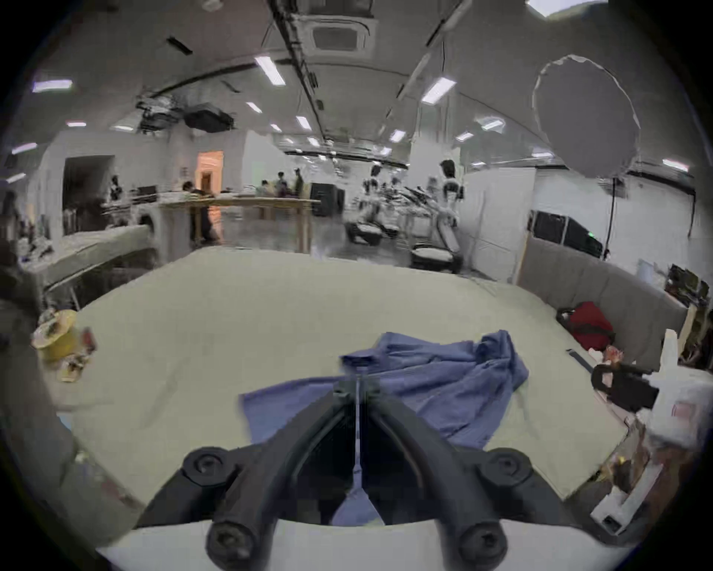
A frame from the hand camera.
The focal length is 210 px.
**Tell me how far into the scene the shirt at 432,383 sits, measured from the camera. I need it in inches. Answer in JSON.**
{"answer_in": 13}

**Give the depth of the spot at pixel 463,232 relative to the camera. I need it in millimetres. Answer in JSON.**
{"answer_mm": 3547}

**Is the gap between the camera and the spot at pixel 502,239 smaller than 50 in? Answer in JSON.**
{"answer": false}

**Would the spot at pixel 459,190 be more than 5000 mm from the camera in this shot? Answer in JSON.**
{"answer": false}

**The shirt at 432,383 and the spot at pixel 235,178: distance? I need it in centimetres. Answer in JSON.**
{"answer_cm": 756}

